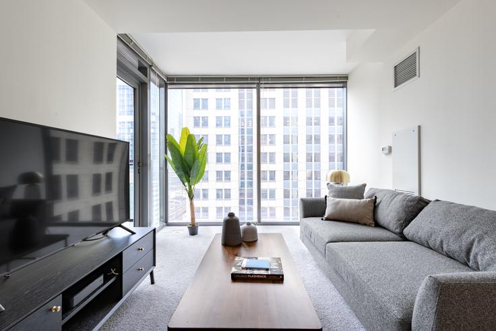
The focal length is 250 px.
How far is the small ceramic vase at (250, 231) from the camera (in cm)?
216.0
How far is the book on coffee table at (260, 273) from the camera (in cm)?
148.2
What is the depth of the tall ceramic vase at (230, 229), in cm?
207.8
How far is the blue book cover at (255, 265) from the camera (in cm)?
159.3
